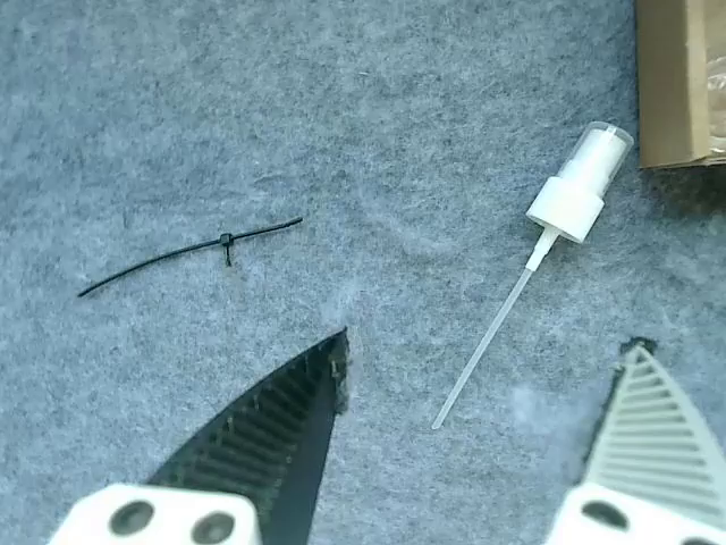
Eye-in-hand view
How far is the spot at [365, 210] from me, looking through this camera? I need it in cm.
20.9cm
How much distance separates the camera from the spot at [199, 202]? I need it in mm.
219mm
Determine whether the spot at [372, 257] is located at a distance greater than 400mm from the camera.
No
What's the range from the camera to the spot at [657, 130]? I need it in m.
0.173m
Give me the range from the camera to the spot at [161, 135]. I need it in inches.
8.5in
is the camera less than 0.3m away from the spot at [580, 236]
Yes
